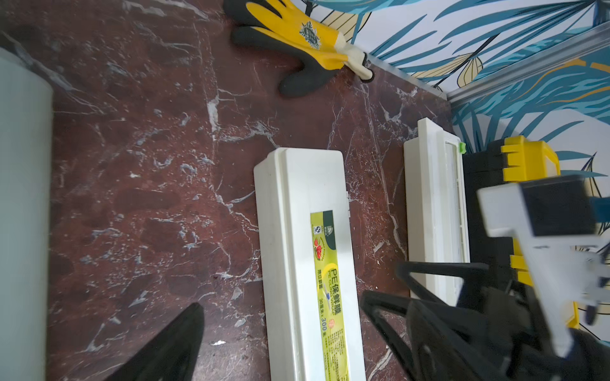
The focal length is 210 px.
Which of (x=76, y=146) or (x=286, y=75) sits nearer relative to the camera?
(x=76, y=146)

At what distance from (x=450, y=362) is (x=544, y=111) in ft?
2.373

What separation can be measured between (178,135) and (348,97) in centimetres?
28.6

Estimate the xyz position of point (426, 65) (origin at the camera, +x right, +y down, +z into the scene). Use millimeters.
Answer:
(297, -283, 519)

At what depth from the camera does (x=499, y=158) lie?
1.416 ft

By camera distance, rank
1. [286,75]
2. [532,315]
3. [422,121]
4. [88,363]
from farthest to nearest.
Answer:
[422,121]
[286,75]
[88,363]
[532,315]

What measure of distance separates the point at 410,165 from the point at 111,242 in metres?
0.482

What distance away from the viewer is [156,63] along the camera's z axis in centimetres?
23.0

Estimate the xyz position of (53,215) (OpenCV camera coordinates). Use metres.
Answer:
(-0.211, 0.020, 0.179)

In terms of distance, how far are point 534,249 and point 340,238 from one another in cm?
14.3

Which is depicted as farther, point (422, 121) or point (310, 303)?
point (422, 121)

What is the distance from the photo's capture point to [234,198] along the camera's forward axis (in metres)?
0.261

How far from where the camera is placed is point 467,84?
1.998 feet

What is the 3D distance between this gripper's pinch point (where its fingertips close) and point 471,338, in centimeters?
9.6

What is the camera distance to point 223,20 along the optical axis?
27.5 centimetres

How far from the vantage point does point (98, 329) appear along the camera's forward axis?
0.187 m

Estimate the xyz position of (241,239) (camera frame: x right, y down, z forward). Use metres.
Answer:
(-0.076, 0.057, 0.261)

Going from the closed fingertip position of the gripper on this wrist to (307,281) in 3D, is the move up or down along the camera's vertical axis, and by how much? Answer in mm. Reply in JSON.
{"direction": "down", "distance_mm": 30}

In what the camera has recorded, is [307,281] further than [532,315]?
Yes

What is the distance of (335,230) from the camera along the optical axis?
8.91 inches

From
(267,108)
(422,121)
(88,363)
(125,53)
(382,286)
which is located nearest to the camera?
(88,363)

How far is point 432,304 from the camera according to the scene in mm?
140

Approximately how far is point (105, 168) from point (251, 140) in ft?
0.488

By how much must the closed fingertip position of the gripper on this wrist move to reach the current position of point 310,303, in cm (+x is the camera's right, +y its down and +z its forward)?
(0.6, 5.0, 10.6)

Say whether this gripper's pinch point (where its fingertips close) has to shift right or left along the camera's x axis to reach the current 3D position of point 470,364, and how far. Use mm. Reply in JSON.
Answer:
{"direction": "right", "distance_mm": 48}

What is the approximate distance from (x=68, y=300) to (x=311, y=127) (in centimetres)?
31.8

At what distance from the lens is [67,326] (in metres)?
0.177
